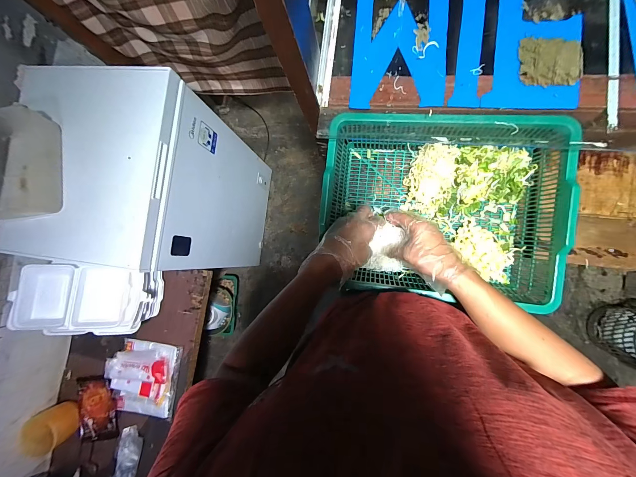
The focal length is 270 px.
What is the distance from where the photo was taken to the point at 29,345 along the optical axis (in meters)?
0.921

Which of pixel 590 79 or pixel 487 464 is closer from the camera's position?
pixel 487 464

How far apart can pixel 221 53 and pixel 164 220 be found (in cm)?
56.3

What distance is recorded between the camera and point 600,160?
0.501 meters

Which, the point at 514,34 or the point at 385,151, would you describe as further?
the point at 385,151

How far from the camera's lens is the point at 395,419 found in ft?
0.667

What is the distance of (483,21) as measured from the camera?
430mm

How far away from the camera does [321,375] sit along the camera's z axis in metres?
0.251

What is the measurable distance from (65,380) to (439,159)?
1.473 meters

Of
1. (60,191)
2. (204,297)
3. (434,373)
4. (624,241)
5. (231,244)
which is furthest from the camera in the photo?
(231,244)

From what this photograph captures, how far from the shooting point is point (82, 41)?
0.952 meters

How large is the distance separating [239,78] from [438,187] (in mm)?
875

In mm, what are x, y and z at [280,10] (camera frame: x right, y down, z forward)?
(-38, -233, 279)

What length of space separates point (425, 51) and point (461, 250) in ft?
1.129

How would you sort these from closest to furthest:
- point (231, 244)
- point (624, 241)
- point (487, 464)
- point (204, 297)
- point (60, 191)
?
point (487, 464), point (624, 241), point (60, 191), point (204, 297), point (231, 244)

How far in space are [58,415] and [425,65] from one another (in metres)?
1.514

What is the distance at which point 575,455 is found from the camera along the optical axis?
6.72 inches

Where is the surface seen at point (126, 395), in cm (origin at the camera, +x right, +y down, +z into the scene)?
(-68.4, 56.2, 97.9)

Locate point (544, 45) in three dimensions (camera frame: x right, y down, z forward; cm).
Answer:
(33.9, -28.9, 40.9)

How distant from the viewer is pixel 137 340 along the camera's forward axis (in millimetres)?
993

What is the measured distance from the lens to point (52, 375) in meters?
1.001

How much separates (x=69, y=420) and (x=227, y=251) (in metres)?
0.782
